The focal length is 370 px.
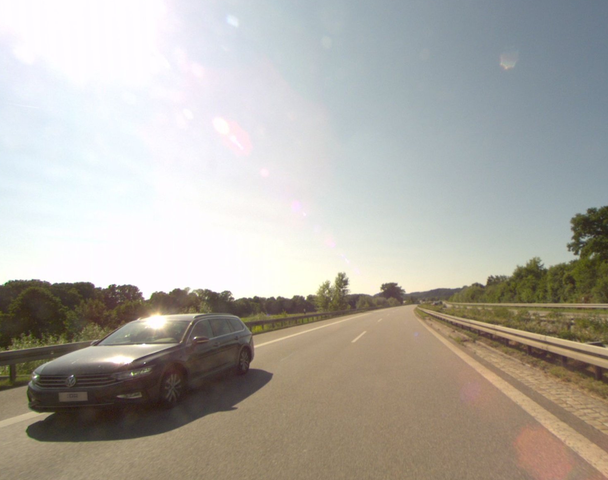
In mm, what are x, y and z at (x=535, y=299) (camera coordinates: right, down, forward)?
(30682, 7378, 44033)

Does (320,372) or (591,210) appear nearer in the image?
(320,372)

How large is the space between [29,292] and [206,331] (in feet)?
277

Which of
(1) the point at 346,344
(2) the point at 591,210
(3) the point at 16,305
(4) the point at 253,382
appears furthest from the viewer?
(3) the point at 16,305

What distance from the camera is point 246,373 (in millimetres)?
8822

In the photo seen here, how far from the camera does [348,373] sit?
339 inches

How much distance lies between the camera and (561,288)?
121 feet

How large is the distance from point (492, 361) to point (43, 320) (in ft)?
274

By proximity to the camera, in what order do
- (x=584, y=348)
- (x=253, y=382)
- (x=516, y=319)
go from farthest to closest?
(x=516, y=319) > (x=253, y=382) > (x=584, y=348)

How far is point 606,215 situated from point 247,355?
6718cm

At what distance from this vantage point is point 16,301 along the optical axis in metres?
79.1

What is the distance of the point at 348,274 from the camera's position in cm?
7509

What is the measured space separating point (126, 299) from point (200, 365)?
221ft

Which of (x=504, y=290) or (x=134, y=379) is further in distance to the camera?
(x=504, y=290)

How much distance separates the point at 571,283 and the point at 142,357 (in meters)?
43.2

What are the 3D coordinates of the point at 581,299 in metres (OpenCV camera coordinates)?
(27.17, 5.37, 31.56)

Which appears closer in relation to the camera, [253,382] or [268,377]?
[253,382]

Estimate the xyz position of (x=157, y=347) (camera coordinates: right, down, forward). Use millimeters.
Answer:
(-2840, 2220, 8200)

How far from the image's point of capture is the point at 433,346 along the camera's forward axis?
1285 centimetres

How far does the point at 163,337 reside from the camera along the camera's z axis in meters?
8.09

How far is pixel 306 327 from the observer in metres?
26.9

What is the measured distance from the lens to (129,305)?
67.7 metres

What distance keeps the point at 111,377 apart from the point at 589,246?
66.1m
